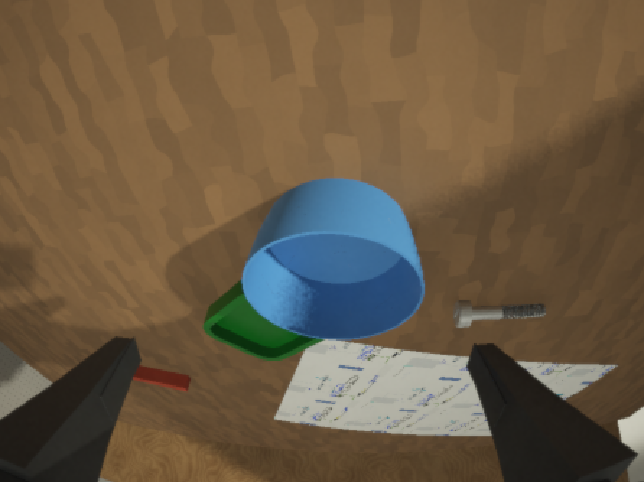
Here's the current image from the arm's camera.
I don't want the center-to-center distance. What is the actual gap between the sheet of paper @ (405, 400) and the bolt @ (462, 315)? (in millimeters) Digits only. 55
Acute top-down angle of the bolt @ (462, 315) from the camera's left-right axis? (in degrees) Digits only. 3
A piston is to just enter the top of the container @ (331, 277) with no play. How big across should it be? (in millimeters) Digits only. 70
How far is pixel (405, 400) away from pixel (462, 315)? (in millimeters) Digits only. 167
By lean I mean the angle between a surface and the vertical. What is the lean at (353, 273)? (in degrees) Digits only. 90
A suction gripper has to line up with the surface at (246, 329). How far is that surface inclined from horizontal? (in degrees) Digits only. 2
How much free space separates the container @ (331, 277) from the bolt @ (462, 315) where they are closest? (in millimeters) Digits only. 47
